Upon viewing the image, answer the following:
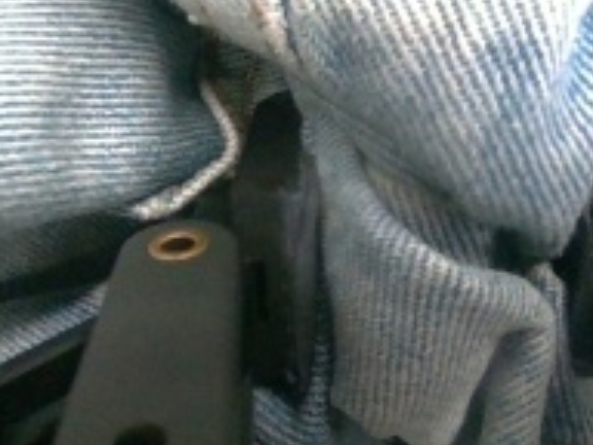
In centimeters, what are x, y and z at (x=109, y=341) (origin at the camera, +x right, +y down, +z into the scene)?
(-1.8, 1.2, 6.9)

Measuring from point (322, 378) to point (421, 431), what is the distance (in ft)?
0.05

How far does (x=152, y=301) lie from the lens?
74 mm

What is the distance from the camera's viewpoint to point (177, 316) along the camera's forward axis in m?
0.07

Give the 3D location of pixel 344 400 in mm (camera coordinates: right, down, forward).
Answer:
(7, 24, 92)

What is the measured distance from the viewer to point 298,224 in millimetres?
85

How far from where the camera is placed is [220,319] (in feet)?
0.23

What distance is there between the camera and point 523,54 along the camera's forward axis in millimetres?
67

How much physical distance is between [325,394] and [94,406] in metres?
0.04

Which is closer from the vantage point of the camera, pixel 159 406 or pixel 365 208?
pixel 159 406

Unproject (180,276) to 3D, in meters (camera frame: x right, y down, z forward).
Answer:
(-0.013, 0.006, 0.077)

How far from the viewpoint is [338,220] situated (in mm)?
87

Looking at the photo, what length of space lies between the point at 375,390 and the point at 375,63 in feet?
0.14

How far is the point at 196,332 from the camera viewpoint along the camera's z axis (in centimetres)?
6.9

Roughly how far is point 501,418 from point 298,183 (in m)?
0.04

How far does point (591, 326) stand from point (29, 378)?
0.07 m

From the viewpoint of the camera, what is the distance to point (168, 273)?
78mm

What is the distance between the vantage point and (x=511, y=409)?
0.281 feet

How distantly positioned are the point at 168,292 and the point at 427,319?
3.1cm
